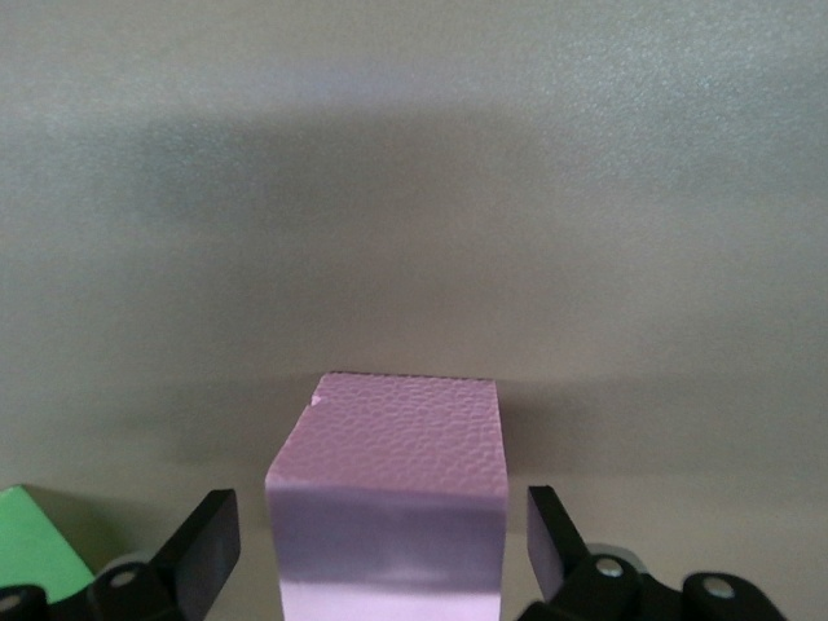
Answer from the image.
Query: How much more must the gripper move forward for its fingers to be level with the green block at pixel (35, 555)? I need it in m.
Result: About 0.034 m, forward only.
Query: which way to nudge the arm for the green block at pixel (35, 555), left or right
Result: I'm going with left.
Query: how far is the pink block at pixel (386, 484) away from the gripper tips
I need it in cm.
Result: approx 4.7 cm
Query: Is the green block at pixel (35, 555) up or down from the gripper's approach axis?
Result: Shift down.
